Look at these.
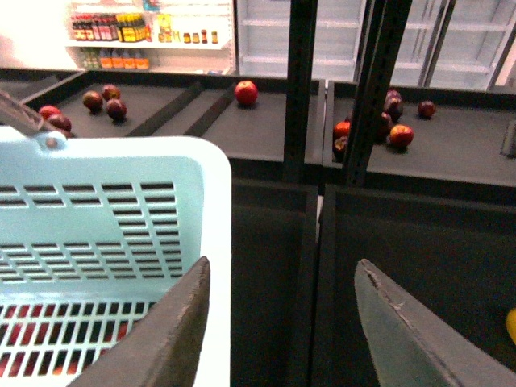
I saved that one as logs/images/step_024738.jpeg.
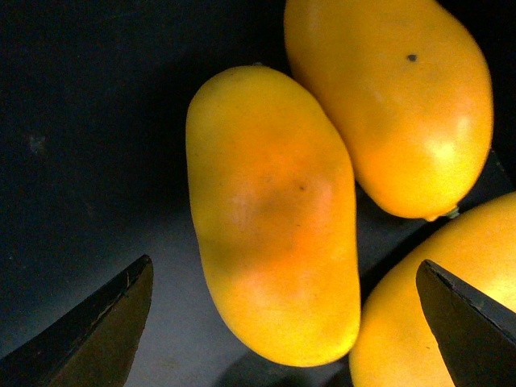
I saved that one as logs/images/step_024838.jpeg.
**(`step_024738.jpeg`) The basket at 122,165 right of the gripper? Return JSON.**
{"answer": false}

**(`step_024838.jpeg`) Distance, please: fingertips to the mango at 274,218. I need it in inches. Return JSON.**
{"answer_in": 0.6}

